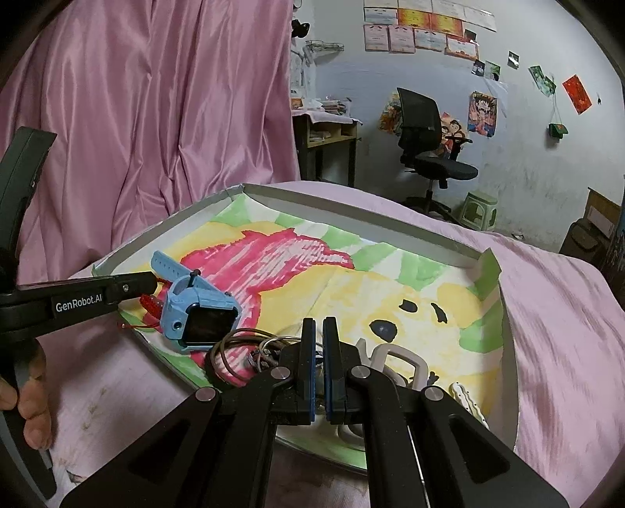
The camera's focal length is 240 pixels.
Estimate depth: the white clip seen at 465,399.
122 mm.
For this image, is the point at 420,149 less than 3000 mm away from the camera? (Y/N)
Y.
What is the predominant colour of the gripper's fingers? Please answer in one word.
Black
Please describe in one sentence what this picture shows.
A black gripper is positioned over a colourfully patterned tray holding a blue watch, a coiled cable and several other small items on a pink cloth, with a pink curtain, a desk and an office chair in the room behind.
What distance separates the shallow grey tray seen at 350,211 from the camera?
298 mm.
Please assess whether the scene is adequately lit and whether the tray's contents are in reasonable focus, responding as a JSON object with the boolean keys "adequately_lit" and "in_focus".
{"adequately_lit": true, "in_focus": true}
